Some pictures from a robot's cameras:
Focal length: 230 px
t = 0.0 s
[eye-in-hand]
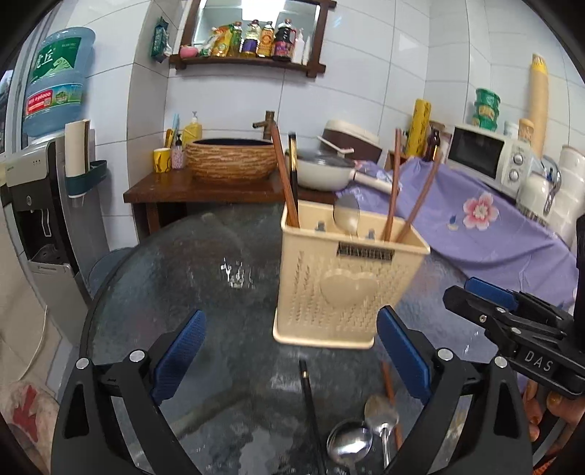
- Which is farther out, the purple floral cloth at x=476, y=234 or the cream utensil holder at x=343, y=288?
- The purple floral cloth
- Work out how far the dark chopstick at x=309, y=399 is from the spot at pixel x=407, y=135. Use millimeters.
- 1404 millimeters
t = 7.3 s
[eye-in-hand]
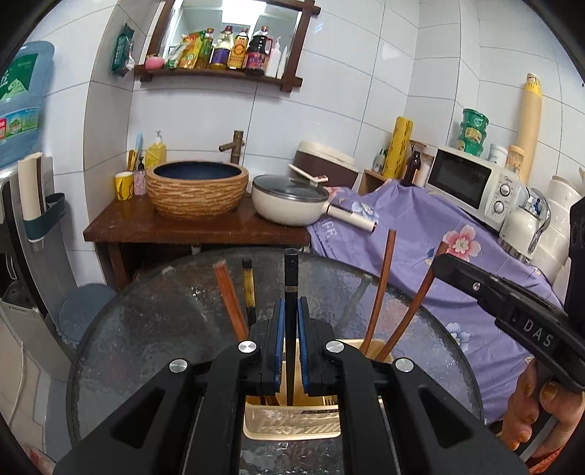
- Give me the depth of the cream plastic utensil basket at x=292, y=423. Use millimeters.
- 165 millimeters
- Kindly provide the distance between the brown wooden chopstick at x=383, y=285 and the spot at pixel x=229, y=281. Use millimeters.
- 138 millimeters
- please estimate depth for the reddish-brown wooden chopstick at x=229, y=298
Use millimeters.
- 152 millimeters
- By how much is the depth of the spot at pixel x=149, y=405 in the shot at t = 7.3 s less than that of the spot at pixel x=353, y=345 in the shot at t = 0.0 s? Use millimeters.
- 214 millimeters
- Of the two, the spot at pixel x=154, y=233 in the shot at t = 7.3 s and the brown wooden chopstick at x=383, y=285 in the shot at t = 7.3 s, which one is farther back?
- The spot at pixel x=154, y=233 in the shot at t = 7.3 s
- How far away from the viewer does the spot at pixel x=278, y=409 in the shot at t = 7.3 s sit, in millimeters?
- 134 millimeters
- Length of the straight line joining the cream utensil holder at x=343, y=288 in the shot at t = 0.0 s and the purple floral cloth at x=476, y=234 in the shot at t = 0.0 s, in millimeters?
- 745 millimeters
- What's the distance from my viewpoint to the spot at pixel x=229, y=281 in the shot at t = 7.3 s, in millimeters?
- 151 millimeters
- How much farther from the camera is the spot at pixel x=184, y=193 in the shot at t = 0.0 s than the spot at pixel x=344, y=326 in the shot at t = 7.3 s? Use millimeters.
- 245 millimeters
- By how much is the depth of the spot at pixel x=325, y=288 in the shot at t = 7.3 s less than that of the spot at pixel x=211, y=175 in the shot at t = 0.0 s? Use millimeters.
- 195 millimeters
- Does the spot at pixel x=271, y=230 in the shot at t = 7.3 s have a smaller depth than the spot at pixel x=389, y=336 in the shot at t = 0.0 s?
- No
